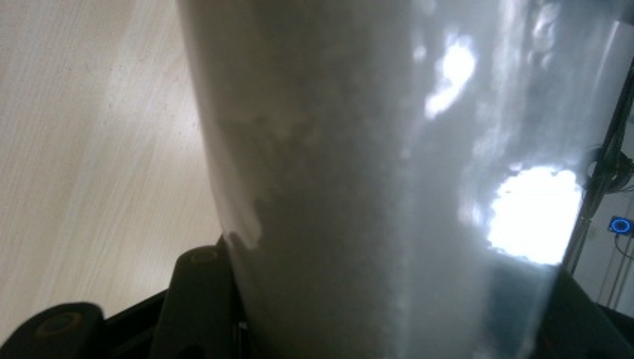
Between the spot at pixel 20,39 and the spot at pixel 156,106, how far is it? In millimetres, please. approx. 107 mm
Work out how far the spot at pixel 57,181 is from the camera's viewpoint. In millimetres, please. approx. 176 mm
What distance is the spot at pixel 62,277 from the camera at? In millimetres, please. approx. 204 mm
